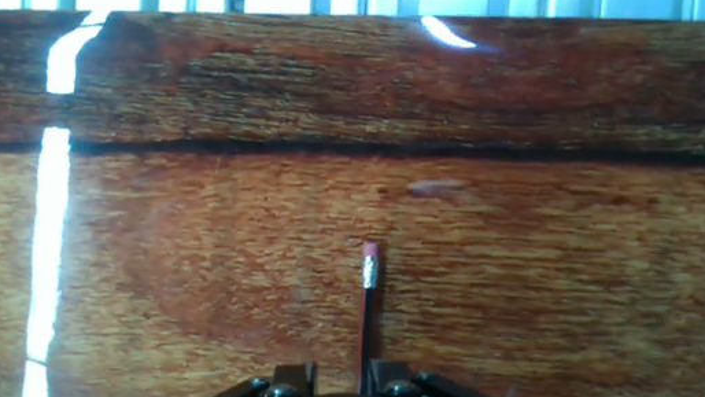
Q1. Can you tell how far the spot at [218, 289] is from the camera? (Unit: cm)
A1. Approx. 29.1 centimetres.

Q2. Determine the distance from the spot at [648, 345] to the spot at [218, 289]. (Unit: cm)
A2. Approx. 19.7 centimetres.

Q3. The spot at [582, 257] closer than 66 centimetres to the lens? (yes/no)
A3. Yes.

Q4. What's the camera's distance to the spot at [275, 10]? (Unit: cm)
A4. Approx. 28.5 centimetres.

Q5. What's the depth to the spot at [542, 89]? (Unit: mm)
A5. Approx. 277 millimetres.

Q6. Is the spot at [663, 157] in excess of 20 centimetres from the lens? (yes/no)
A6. Yes.

